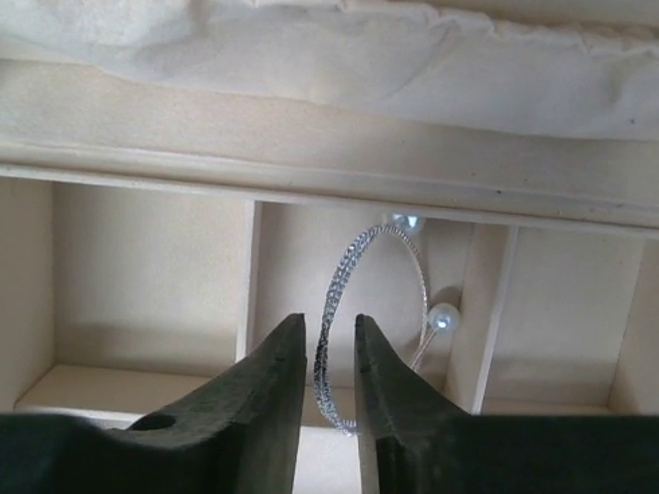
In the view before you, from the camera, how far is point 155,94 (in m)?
0.129

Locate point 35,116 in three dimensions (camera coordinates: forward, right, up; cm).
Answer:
(12.7, -7.0, 3.1)

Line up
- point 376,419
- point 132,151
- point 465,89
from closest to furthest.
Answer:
point 376,419 < point 465,89 < point 132,151

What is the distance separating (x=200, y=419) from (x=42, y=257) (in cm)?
12.8

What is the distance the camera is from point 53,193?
18.2 cm

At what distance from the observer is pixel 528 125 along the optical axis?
0.118 meters

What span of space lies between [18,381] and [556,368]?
19.5 cm

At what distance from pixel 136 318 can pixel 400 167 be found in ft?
0.382

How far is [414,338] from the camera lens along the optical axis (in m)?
0.203

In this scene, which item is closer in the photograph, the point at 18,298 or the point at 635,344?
the point at 18,298

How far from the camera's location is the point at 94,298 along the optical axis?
0.191m

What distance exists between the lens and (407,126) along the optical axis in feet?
0.435

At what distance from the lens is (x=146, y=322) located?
7.65 inches

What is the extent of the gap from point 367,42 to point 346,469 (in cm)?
17.8

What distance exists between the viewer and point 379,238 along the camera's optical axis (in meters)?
0.195

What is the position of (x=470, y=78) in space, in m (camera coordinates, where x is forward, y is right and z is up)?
(0.098, 0.026, 0.031)

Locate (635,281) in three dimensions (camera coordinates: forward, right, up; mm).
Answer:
(204, 121, -14)

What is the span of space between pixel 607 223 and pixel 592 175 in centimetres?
1.5

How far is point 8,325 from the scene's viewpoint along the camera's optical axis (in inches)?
6.24

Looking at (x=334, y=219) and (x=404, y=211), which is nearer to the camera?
(x=404, y=211)

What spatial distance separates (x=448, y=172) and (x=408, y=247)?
0.063 m

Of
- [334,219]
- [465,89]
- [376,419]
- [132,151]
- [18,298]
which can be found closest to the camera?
[376,419]

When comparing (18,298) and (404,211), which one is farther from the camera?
(18,298)
